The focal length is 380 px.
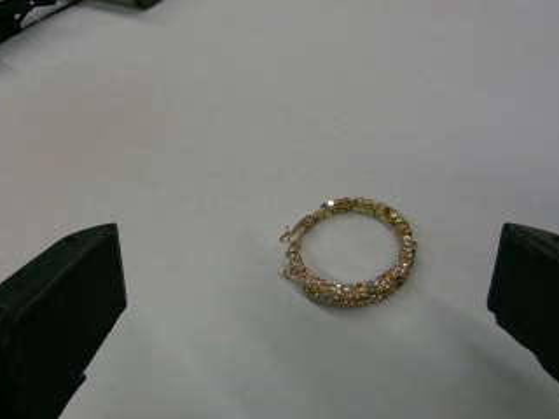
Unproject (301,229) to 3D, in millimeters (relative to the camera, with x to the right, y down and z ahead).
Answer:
(8, 8, 148)

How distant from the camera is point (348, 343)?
0.119 metres

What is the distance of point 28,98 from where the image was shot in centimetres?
28.1

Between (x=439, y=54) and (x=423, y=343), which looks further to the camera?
(x=439, y=54)

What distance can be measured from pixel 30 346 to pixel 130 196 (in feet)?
0.444

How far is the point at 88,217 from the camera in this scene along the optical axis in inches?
7.20

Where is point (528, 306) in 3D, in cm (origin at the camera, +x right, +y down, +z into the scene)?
(5.2, 2.0, 8.0)

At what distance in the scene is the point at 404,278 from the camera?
0.126 m

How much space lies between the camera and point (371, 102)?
0.191m

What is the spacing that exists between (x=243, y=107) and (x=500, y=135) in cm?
12.7

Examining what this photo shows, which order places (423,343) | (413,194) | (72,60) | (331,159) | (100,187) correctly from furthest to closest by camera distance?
(72,60) → (100,187) → (331,159) → (413,194) → (423,343)

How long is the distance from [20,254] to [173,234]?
3.13 inches

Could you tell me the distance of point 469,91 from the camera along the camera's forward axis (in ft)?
0.592

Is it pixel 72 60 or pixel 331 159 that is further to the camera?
pixel 72 60

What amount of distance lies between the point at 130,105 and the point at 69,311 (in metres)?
0.203

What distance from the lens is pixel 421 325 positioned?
0.387 feet

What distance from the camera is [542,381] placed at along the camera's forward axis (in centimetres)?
10.2
